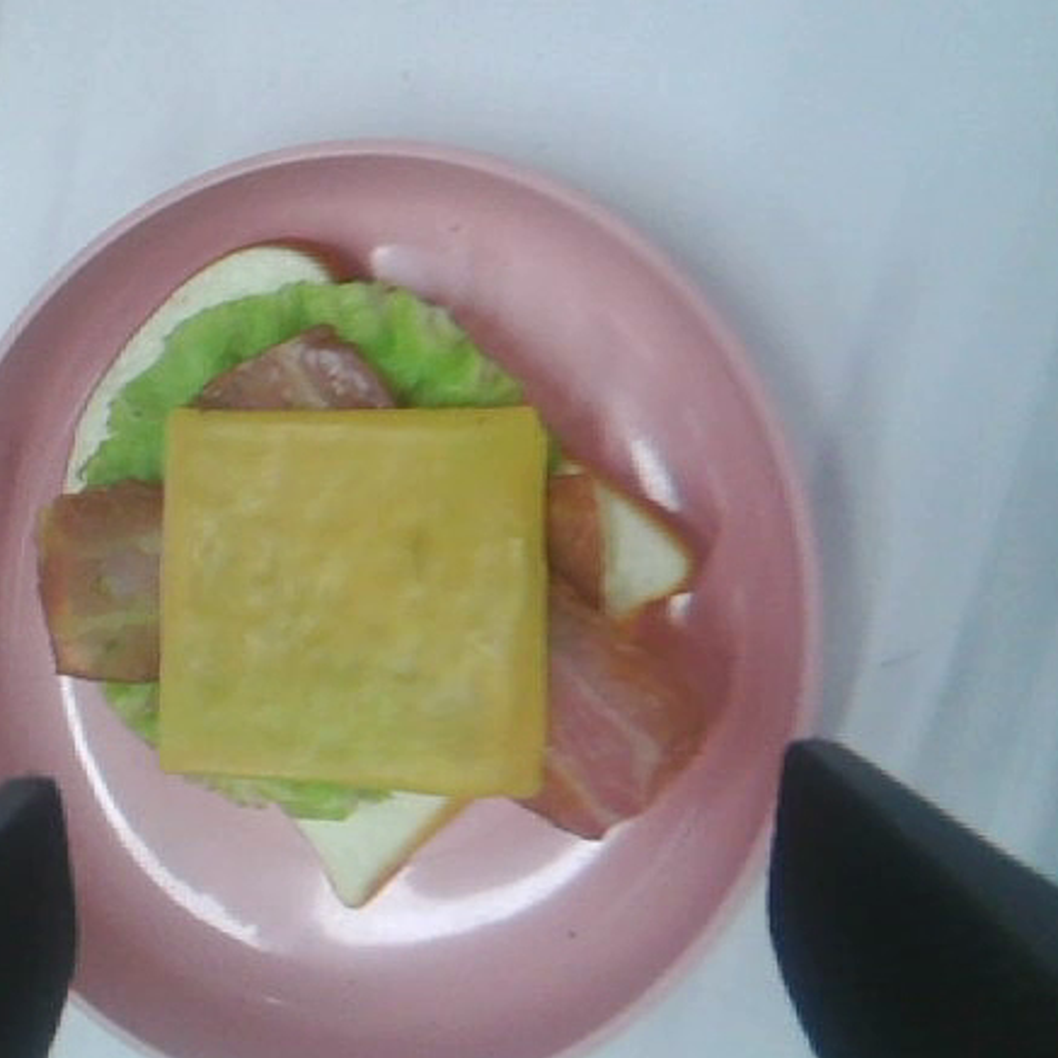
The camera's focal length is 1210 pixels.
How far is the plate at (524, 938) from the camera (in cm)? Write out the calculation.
Real size ≈ 20.1 cm
Opposite edges: (112, 228), (636, 1010)
Size in the image = √((636 − 112)² + (1010 − 228)²) = 941 px
Distance from the camera = focal length × real size / size in the image = 1210 × 20.1 / 941 = 25.8 cm
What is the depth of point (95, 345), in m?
0.289
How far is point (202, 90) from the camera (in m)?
0.305
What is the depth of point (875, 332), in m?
0.262
